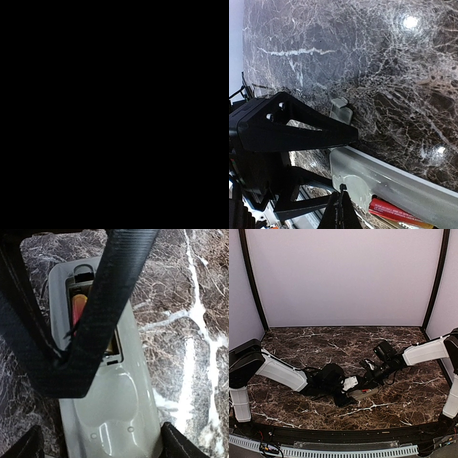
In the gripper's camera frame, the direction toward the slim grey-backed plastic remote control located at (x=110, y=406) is up.
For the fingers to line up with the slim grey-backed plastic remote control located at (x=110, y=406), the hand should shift 0.4cm right.
